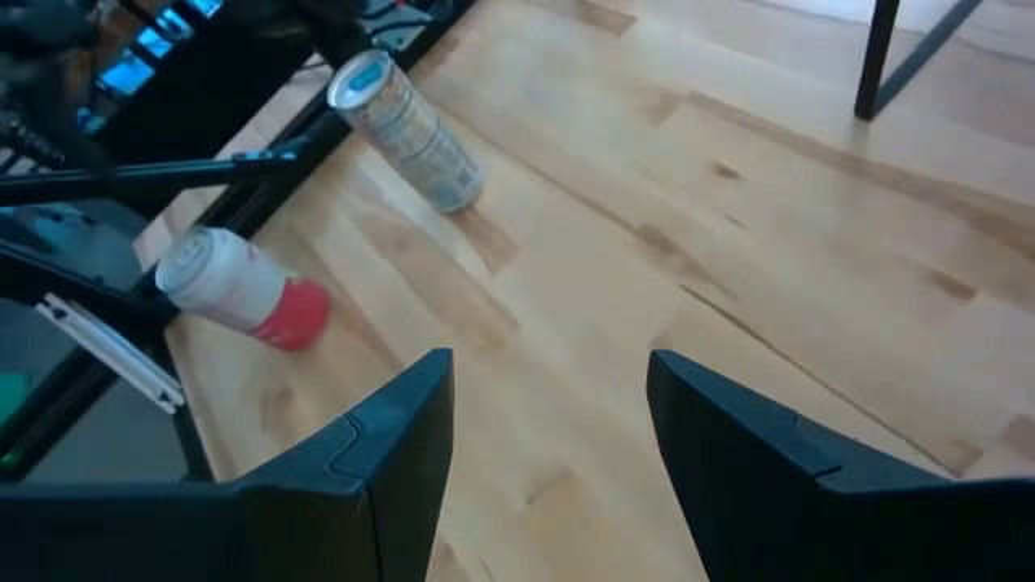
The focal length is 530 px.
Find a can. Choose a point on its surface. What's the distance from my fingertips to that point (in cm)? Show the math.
Where the fingertips would meet: pixel (566, 380), depth ≈ 10.9 cm
Can: pixel (375, 97), depth ≈ 34.7 cm
Forward = object depth − fingertip depth = 34.7 − 10.9 = 23.8 cm
Right of the fingertips ≈ -10.2 cm
Down from the fingertips ≈ -14.5 cm
Distance = √(forward² + right² + down²) = √(23.8² + (-10.2)² + (-14.5)²) = 29.7 cm
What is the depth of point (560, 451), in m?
0.33
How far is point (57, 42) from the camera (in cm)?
31.3
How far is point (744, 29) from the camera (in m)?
0.40
